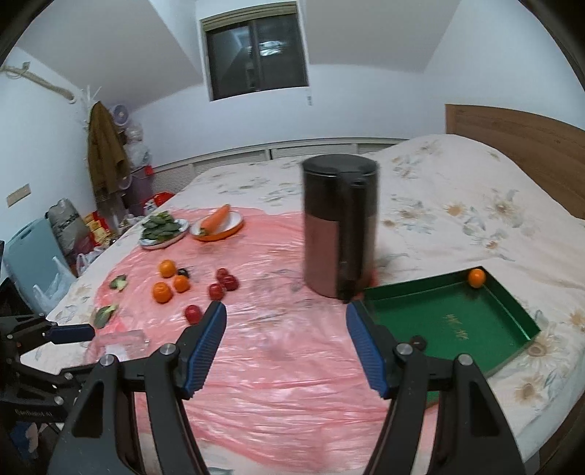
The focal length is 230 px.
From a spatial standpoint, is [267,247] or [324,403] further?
[267,247]

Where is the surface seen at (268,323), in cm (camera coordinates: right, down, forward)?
(-2.9, 12.5, 34.5)

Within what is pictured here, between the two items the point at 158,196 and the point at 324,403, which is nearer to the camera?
the point at 324,403

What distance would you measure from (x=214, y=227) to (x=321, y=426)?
1.885 ft

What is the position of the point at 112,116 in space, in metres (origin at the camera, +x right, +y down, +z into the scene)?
(-1.526, -1.137, 1.282)

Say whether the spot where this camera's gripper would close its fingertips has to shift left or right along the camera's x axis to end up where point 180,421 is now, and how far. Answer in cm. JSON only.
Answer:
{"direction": "left", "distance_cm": 3.0}

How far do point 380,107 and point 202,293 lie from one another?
2123 millimetres

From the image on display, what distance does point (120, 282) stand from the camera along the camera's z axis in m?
0.456

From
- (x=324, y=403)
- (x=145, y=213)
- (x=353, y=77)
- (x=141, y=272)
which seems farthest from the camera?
(x=145, y=213)

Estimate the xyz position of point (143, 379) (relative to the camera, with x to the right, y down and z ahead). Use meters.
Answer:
(-0.052, 0.049, 0.059)

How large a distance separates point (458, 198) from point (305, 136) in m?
1.593

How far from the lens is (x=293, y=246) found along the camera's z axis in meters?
0.540

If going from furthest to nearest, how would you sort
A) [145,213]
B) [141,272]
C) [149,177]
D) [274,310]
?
[149,177] → [145,213] → [141,272] → [274,310]

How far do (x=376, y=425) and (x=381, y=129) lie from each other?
221.0cm

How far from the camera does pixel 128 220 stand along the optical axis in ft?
5.109

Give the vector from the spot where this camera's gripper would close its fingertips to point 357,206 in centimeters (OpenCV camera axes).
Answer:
(8.4, -8.3, 12.6)

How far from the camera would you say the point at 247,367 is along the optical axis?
0.272 m

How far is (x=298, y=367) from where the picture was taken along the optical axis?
0.870 ft

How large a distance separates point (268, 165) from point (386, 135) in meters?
1.270

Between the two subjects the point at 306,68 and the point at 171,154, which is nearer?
the point at 306,68

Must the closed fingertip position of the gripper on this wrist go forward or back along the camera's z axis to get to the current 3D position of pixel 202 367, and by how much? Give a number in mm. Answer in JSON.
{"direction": "back", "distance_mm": 54}

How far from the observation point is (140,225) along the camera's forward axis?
0.836 m

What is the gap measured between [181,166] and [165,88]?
34.77 inches

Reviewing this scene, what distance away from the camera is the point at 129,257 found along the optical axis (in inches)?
22.69

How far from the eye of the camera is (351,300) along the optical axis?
1.258ft

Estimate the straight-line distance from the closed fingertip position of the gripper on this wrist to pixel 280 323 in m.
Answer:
0.234

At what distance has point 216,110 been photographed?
177.1 centimetres
